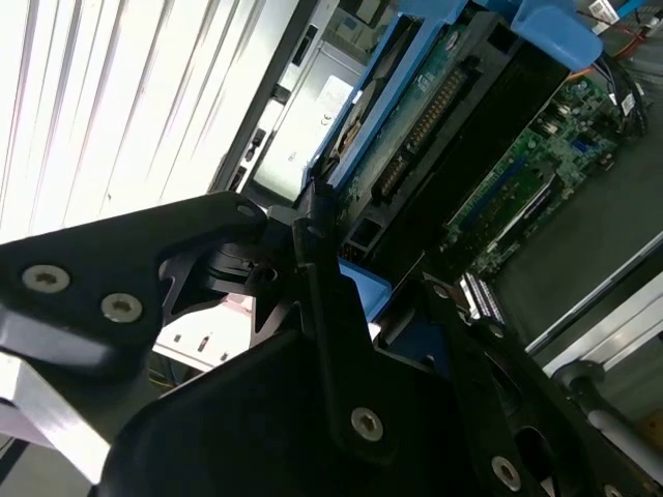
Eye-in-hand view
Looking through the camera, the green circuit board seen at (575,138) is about 44.2 cm away.
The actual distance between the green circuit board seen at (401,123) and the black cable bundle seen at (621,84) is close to 34.0 cm.
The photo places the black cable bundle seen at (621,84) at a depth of 35.4 cm.
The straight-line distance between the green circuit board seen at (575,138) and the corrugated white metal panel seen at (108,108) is 52.2 cm.
